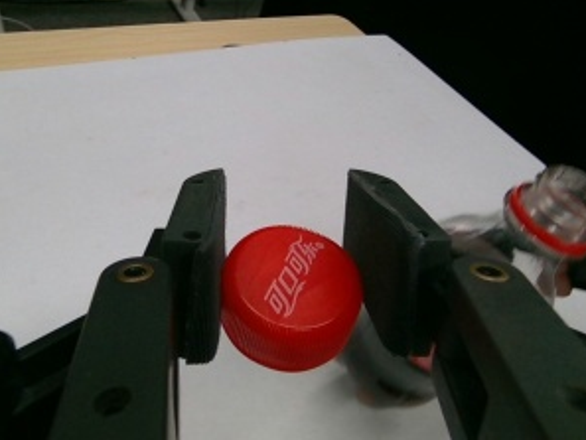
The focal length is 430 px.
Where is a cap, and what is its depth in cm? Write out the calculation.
Pixel: (291, 298)
Edge pixels: (292, 225), (292, 371)
Apparent span = 371 - 225 = 146 px
Physical span: about 3.2 cm
Distance = focal length * physical span / apparent span = 430 * 3.2 / 146 = 9.4 cm
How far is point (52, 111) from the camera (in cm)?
36.1
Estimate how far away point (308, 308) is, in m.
0.090
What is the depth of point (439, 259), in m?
0.080
